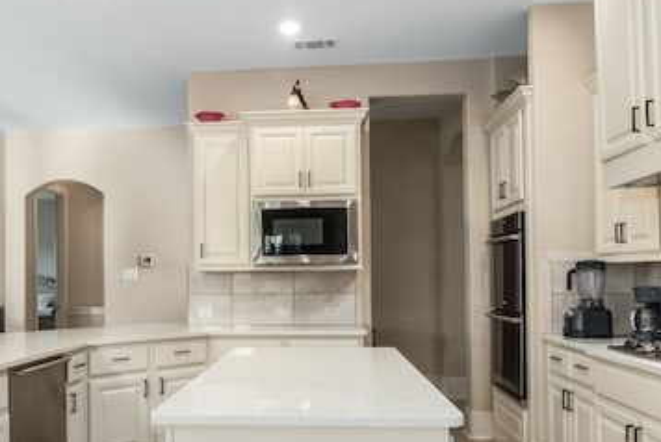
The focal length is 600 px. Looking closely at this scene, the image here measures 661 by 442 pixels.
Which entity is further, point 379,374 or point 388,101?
point 388,101

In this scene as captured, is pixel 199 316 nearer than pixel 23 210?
Yes

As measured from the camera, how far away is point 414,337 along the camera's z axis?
6081 mm

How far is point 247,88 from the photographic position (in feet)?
15.5

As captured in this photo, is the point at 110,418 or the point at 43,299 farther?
the point at 43,299

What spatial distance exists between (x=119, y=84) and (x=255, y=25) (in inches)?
63.0

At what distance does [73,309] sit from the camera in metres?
7.69

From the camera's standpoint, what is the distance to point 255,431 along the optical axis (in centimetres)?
147

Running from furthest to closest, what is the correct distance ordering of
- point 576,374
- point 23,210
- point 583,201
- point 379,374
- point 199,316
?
point 23,210
point 199,316
point 583,201
point 576,374
point 379,374

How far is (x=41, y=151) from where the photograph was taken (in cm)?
626

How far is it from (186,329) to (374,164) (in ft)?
9.36

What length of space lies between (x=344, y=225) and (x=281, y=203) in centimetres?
46

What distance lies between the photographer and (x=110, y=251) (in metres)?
6.21

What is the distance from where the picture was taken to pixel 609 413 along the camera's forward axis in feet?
8.78

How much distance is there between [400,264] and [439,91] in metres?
2.03

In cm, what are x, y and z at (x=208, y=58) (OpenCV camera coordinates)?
(-90, -117, 447)

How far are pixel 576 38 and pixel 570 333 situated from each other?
177 cm

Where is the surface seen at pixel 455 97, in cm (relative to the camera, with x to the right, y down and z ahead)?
(94, -93, 483)

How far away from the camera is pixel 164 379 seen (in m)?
3.72

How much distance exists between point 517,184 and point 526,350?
3.38ft

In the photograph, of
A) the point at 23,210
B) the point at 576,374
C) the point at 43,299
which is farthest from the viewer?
the point at 43,299

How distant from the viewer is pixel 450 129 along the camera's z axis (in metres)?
6.11

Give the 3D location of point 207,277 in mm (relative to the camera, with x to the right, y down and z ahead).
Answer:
(-957, 441, 4543)
